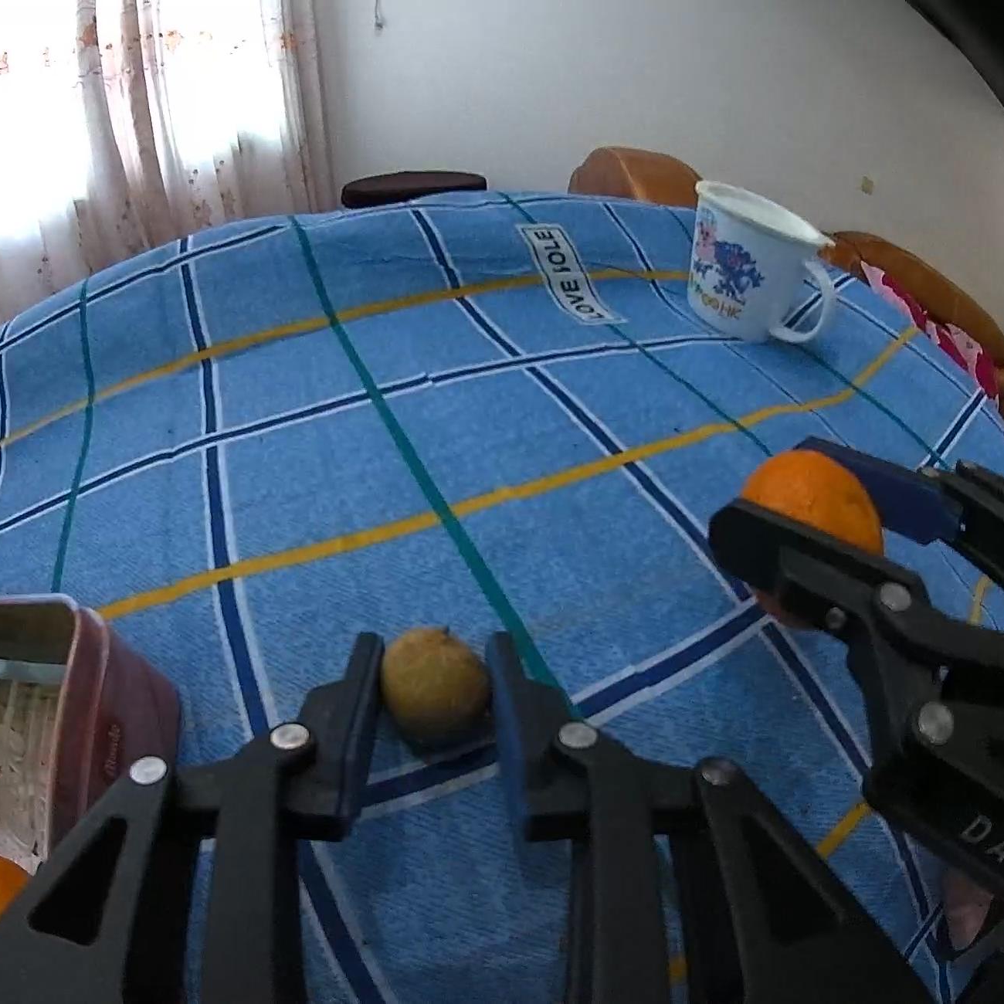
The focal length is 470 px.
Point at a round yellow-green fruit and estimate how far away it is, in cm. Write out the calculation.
Pixel: (432, 681)
Opposite edges: (393, 718), (472, 651)
Apparent span = sqrt((472 - 393)**2 + (718 - 651)**2) = 104 px
Real span ~ 2.4 cm
Depth = focal length * real span / apparent span = 470 * 2.4 / 104 = 10.8 cm
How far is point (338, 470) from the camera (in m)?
0.18
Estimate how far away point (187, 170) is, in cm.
100.5
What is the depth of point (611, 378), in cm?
21.3
